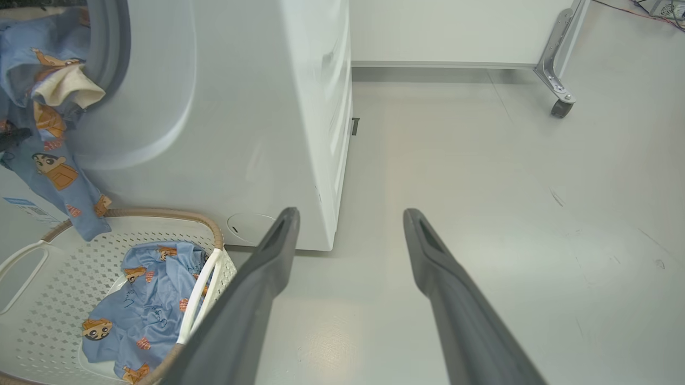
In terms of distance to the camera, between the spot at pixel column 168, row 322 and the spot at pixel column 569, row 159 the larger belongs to the spot at pixel column 569, row 159.
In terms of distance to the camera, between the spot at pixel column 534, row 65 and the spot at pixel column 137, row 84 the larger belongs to the spot at pixel column 534, row 65.
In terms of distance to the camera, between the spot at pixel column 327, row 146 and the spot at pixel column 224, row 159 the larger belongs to the spot at pixel column 327, row 146.
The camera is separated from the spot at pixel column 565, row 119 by 701 mm.
